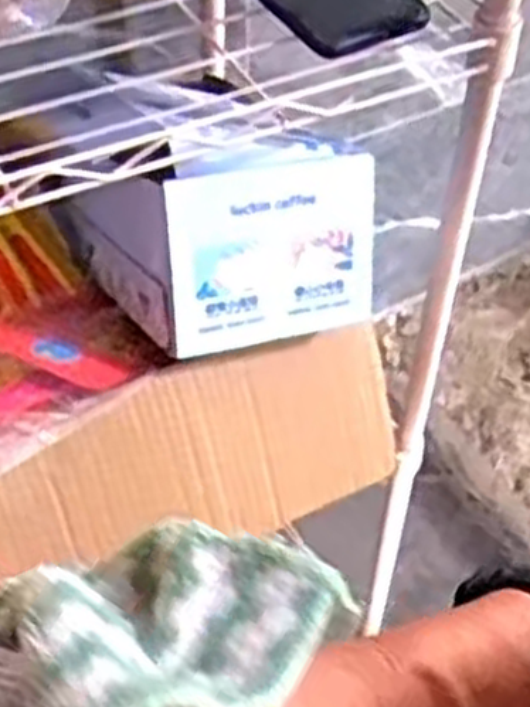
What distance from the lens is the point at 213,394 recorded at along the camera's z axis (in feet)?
2.17

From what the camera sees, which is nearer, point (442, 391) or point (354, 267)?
point (354, 267)

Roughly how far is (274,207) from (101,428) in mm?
157

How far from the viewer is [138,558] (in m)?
0.27

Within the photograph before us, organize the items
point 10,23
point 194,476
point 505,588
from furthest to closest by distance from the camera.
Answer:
point 194,476 → point 10,23 → point 505,588

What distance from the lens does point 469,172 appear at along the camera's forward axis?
684mm

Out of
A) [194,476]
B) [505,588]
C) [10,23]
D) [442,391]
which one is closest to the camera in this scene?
[505,588]

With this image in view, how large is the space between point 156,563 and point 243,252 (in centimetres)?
36.0

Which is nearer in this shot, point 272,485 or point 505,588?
point 505,588

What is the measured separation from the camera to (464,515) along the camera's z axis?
54.29 inches

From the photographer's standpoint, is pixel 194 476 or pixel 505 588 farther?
pixel 194 476

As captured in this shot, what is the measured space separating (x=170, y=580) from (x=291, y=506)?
450 mm

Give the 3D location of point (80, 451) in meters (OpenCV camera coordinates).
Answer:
(-0.104, 0.055, 0.622)

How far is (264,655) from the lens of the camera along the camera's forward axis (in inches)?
9.74

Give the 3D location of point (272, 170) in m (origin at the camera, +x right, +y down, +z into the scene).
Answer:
(0.004, -0.098, 0.598)

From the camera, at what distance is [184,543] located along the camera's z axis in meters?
0.26

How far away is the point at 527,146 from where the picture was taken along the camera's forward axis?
1.40 meters

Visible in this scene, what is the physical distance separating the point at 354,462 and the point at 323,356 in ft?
0.28

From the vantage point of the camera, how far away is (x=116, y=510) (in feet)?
2.10

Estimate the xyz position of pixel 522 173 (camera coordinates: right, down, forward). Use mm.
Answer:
(333, -232, 1429)

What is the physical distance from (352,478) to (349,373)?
76 millimetres

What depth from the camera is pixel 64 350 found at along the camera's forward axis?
2.051 ft

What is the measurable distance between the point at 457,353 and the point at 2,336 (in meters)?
0.92
